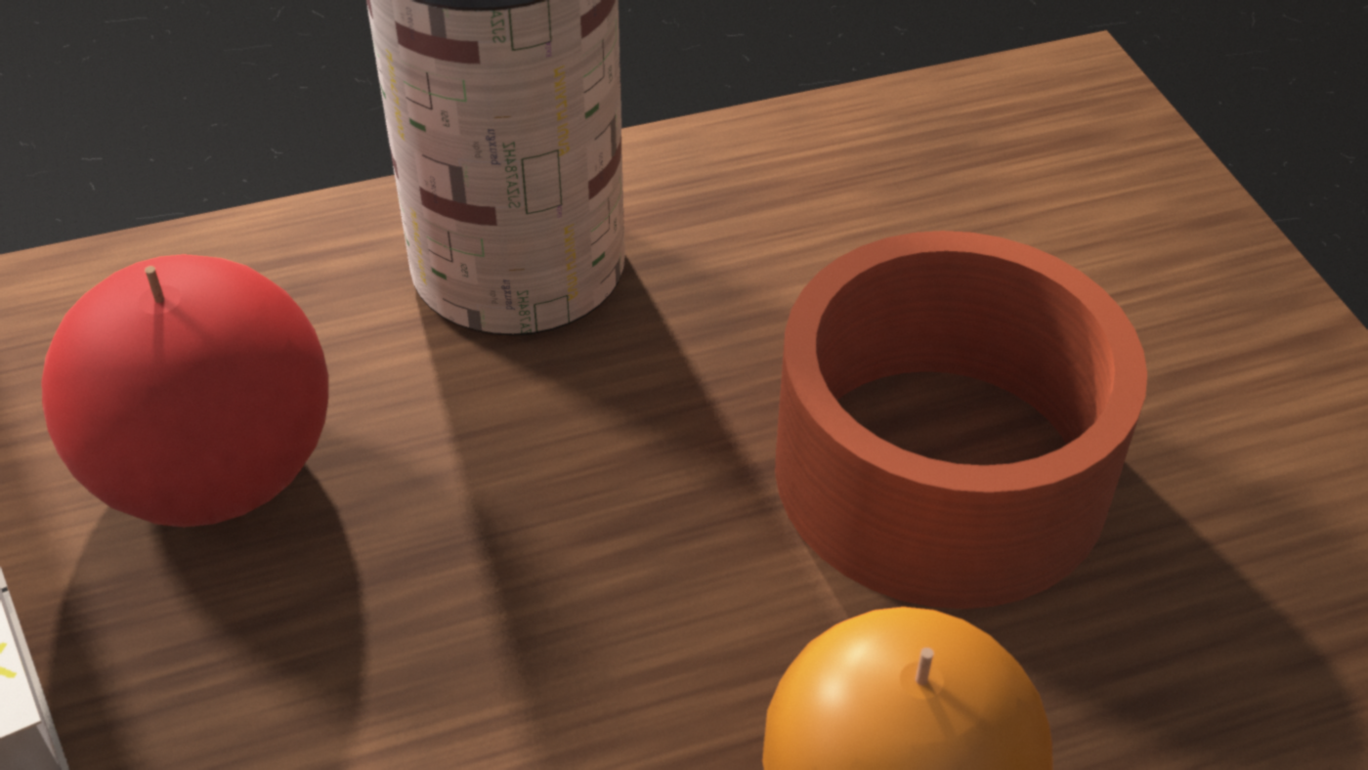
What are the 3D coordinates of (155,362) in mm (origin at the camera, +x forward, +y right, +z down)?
(389, -127, -6)

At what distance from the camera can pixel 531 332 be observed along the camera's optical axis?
47.7 centimetres

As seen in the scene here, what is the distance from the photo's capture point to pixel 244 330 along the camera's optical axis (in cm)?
39.9

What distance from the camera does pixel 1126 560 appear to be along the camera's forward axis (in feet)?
1.404

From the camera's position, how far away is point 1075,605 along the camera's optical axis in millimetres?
418

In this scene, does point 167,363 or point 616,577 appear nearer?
point 167,363

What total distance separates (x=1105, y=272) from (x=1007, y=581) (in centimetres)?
13.5

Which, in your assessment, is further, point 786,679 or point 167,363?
point 167,363

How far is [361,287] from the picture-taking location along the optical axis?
0.496m

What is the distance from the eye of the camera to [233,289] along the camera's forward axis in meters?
0.406

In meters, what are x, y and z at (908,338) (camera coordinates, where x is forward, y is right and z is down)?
(0.463, 0.064, -0.013)

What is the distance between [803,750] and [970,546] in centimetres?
8.5

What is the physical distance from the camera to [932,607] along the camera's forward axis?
0.417 meters

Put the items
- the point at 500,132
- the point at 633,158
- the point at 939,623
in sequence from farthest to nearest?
the point at 633,158
the point at 500,132
the point at 939,623

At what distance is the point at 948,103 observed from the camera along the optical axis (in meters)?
0.561

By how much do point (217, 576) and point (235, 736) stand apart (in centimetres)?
4.9

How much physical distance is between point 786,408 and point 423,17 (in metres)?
0.134

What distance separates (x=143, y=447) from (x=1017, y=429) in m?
0.236

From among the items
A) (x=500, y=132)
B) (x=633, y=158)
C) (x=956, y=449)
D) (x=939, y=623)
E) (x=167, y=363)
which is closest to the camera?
(x=939, y=623)

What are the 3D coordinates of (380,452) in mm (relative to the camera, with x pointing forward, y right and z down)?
(451, -85, 19)

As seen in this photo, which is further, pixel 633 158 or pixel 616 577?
pixel 633 158

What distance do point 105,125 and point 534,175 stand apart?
1.346 m

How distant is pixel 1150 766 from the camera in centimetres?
38.7
